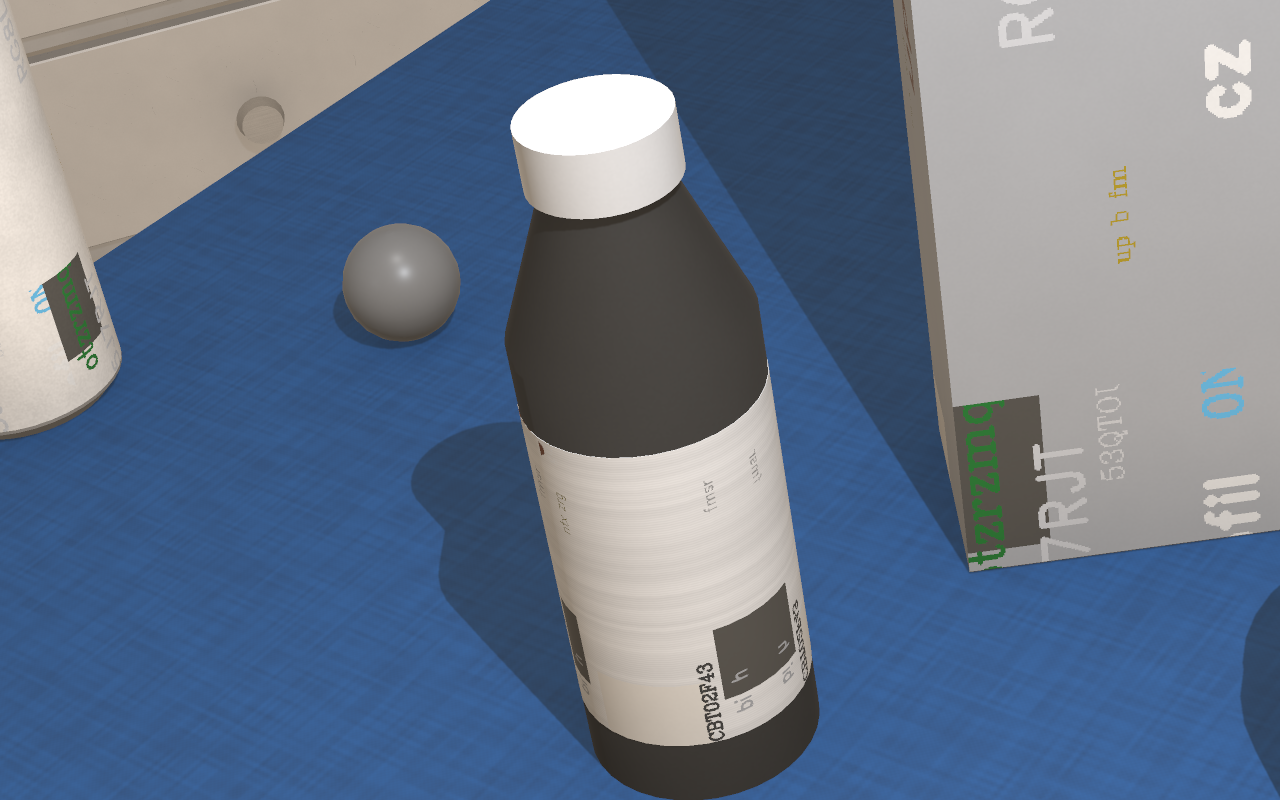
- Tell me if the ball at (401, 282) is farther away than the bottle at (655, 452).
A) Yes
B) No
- A)
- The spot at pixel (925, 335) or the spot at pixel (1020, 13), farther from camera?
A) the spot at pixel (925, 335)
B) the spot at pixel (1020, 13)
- A)
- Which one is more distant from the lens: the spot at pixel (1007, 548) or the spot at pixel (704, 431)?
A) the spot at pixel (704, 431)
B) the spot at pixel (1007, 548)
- B)
